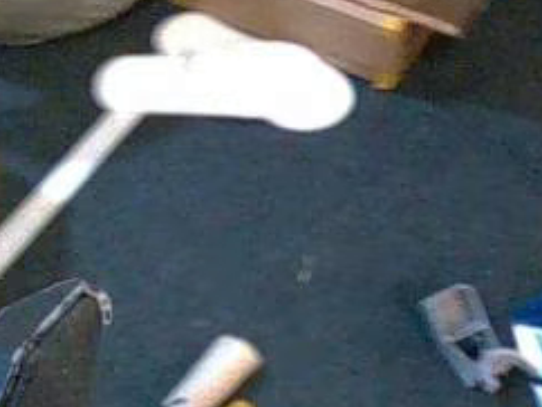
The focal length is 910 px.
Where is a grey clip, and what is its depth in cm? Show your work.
Position in the image: (458, 327)
Opposite edges: (437, 292), (501, 381)
Size in the image = sqrt((501 - 437)^2 + (381 - 292)^2) = 110 px
Physical size: about 10.3 cm
Distance from the camera = focal length * physical size / size in the image = 910 * 10.3 / 110 = 85.2 cm
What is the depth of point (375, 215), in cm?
97.2
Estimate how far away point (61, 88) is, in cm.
106.6
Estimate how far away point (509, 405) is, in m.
0.854
